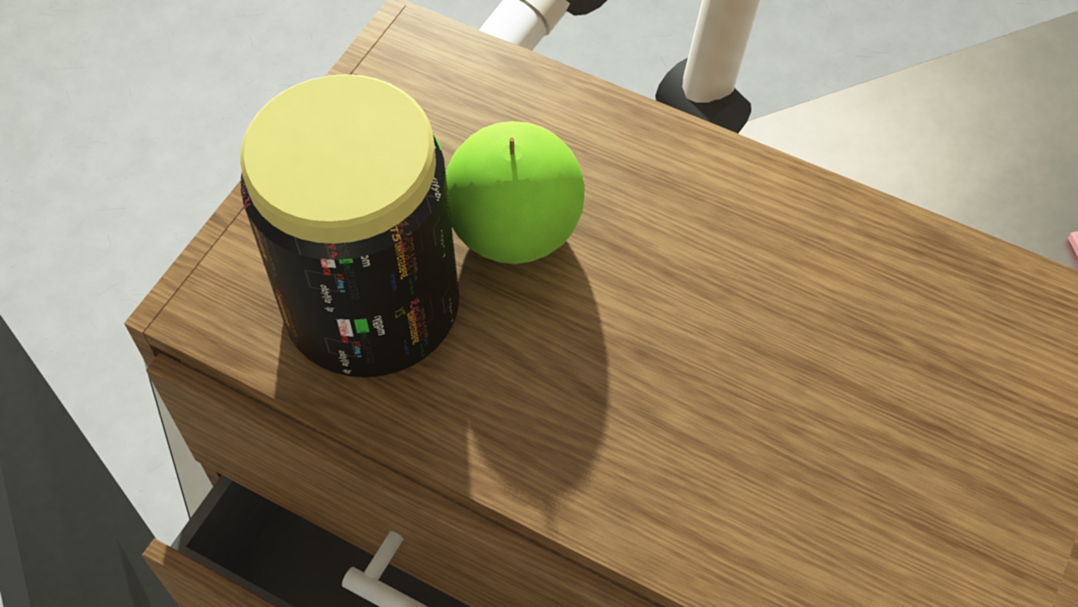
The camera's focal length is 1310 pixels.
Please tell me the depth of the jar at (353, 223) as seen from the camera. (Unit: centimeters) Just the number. 52.8
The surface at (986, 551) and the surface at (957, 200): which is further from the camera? surface at (957, 200)
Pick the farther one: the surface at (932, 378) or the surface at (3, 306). surface at (3, 306)
